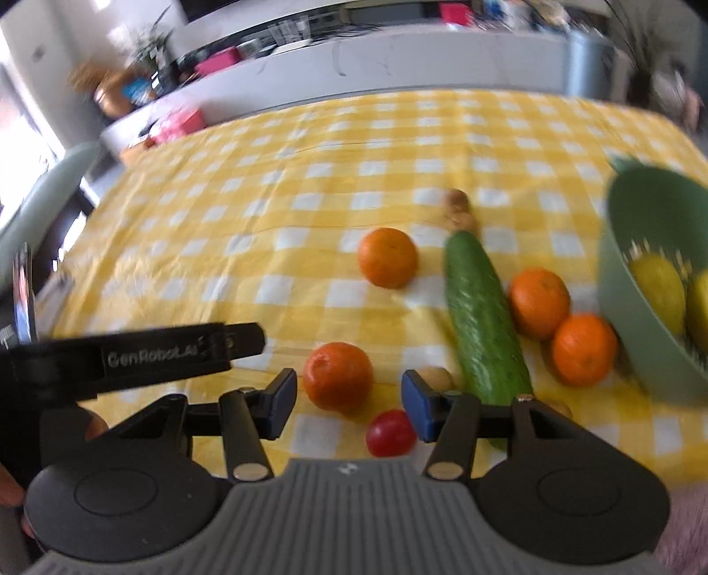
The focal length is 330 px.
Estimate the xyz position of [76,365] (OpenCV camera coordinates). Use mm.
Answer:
(-91, 23, 82)

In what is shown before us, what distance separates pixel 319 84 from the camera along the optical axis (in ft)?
4.837

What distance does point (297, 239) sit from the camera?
0.308 m

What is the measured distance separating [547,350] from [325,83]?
5.686ft

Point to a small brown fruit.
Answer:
(436, 378)

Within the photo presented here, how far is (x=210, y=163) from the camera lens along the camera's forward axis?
0.464 meters

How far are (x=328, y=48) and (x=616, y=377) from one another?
1.739 meters

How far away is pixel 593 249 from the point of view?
0.750 feet

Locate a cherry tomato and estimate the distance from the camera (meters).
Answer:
(390,434), 0.171 meters

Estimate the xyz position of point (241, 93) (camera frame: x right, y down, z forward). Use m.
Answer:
(-0.614, -1.163, 1.560)

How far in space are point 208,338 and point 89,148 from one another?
2.984 ft

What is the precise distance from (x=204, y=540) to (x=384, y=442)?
0.482 feet

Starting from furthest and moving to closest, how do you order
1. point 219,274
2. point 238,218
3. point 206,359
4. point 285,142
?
1. point 285,142
2. point 238,218
3. point 219,274
4. point 206,359

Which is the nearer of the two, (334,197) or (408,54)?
(334,197)

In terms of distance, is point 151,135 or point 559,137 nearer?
point 559,137

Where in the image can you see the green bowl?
(637, 208)

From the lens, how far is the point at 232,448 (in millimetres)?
63

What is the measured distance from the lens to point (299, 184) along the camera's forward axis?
0.361 meters

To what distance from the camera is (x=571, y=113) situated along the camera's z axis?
35.8cm

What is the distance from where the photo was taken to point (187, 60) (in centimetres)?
161.9

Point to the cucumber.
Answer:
[482,323]
